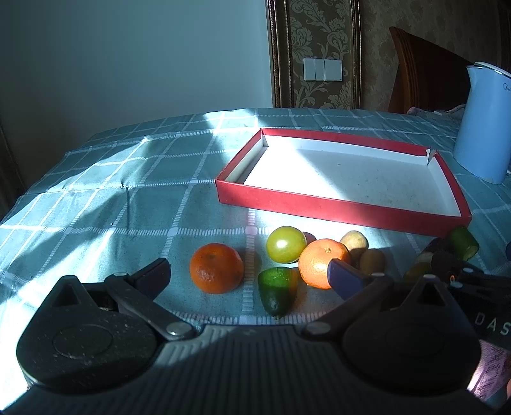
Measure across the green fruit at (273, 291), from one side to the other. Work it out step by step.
Physical size ≈ 2.9 cm
Edges: (258, 290), (296, 293)
Size in the image = √((296 - 258)² + (293 - 290)²) = 38 px
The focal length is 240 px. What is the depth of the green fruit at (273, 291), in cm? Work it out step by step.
Distance from the camera = focal length · physical size / size in the image = 240 · 2.9 / 38 = 18.3 cm
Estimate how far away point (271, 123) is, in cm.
54.4
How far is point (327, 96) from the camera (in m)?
0.87
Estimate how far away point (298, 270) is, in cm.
20.6
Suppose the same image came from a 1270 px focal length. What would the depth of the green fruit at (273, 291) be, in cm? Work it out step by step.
Distance from the camera = focal length · physical size / size in the image = 1270 · 2.9 / 38 = 96.9 cm
